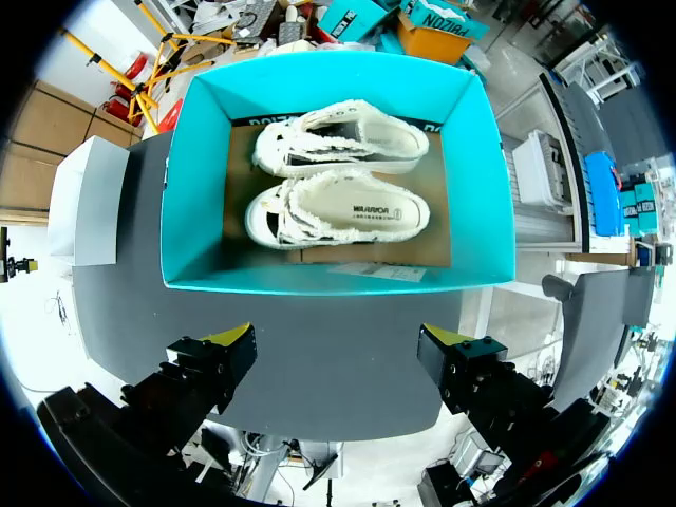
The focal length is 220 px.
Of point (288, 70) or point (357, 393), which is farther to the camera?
point (357, 393)

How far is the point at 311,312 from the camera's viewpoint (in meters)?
0.351

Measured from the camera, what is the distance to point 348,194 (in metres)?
0.310

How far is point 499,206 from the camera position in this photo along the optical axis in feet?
0.715

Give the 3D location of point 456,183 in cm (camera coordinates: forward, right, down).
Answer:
(30.9, 18.9, -10.7)

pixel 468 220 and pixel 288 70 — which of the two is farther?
pixel 468 220

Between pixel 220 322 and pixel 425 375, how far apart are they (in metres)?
0.395

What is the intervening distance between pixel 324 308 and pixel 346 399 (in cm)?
19.1

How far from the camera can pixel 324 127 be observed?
281 millimetres

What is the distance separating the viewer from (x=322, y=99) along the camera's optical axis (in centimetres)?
28.2

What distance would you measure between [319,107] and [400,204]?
199 mm

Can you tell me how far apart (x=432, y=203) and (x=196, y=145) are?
37.1cm

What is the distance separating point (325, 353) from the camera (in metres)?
0.352

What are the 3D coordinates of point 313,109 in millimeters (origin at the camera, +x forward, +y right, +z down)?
(304, -40, -225)

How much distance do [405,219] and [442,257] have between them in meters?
0.097

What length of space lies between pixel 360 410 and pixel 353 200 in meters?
0.388

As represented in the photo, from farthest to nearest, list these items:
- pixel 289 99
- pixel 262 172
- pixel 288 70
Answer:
pixel 262 172 > pixel 289 99 > pixel 288 70

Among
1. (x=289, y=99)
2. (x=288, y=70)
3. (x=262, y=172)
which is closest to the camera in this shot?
(x=288, y=70)

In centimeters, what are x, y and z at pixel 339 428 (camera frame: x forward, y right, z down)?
(35.4, 0.3, 36.9)

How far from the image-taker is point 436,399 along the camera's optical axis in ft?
1.163

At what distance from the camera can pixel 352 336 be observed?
0.352 meters

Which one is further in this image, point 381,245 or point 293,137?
point 381,245

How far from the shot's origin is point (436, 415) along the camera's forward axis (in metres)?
0.355
